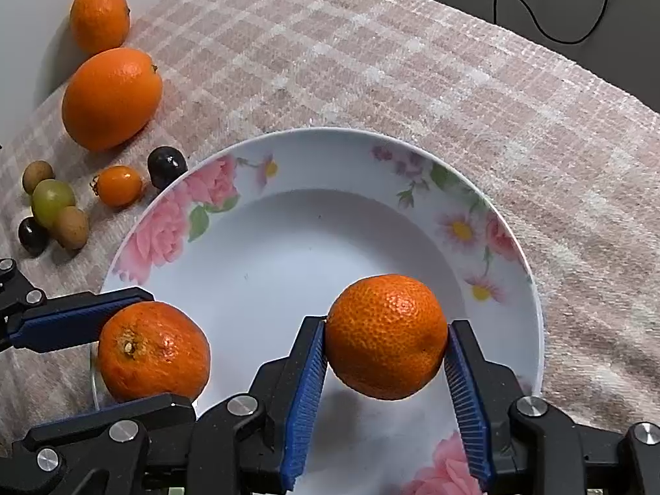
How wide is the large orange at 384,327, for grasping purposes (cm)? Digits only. 3
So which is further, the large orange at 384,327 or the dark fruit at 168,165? dark fruit
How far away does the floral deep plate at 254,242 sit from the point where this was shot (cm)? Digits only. 18
